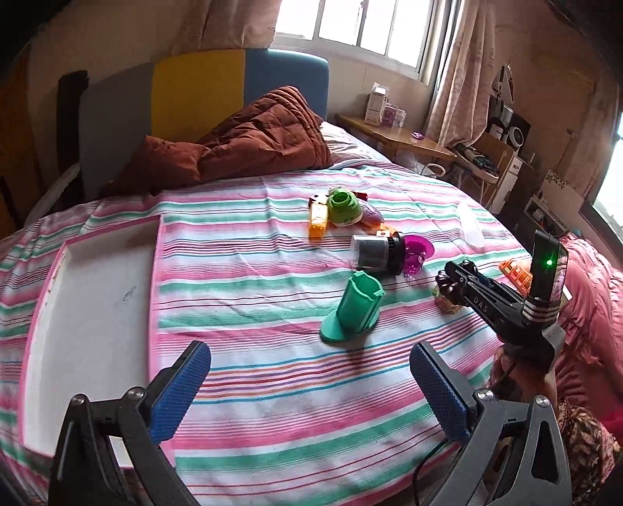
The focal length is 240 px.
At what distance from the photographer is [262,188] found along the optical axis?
1.382 ft

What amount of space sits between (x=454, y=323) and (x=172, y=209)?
446 mm

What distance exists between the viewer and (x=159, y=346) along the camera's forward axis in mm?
185

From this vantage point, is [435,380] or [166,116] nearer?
[435,380]

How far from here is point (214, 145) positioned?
48.1cm

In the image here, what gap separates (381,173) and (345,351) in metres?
0.507

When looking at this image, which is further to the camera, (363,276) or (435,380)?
(363,276)

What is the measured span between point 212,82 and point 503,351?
1098 mm

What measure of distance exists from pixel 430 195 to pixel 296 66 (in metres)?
0.778

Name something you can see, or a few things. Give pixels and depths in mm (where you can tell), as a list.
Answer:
- pink-rimmed white tray (90,311)
- brown quilt (241,144): 414 mm

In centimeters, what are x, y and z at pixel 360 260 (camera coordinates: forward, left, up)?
(29.1, -6.4, 1.4)

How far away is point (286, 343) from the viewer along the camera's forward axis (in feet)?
0.712

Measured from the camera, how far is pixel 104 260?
242 millimetres

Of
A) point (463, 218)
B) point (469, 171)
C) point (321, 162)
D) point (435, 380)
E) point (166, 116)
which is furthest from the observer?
point (469, 171)

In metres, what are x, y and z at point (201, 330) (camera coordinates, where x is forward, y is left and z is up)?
(0.210, 0.104, -0.056)

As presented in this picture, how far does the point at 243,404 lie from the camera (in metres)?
0.167

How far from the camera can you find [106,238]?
252 mm

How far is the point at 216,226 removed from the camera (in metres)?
0.329
